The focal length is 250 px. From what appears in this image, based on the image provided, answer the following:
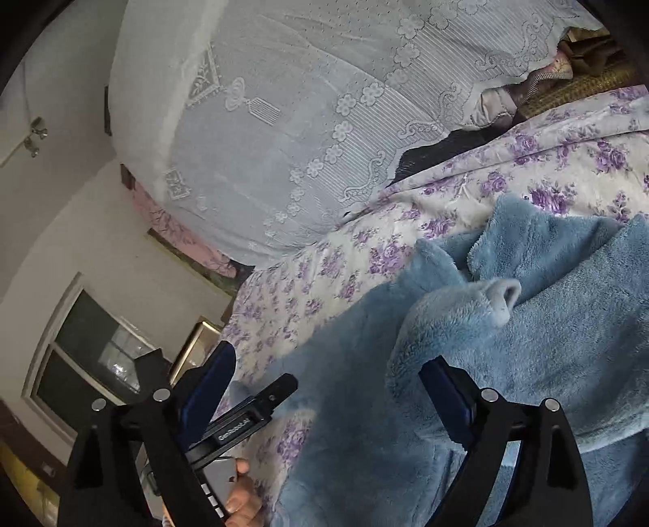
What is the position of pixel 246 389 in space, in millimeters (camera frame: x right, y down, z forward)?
(-158, 226, 441)

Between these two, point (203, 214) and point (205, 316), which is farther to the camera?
point (205, 316)

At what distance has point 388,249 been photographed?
0.371 m

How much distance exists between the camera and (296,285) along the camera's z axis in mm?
639

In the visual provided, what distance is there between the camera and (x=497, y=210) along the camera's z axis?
0.626 feet

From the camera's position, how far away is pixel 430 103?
0.343 meters

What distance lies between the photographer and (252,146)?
56.1 cm

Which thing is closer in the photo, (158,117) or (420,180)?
(420,180)

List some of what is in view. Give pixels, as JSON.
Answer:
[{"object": "window", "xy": [80, 364]}, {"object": "folded-in sleeve", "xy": [465, 316]}]

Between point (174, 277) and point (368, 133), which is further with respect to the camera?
point (174, 277)

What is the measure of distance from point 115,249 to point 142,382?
1774mm

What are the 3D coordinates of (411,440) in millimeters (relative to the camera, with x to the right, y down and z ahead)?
(69, 133, 161)

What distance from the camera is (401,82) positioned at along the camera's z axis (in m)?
0.333

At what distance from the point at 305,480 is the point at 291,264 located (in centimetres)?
59.3

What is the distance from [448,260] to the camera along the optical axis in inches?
9.40

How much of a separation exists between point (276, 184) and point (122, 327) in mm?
1534

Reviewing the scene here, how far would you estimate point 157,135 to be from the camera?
60.5 centimetres

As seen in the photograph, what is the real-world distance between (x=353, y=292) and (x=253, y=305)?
59.3 centimetres
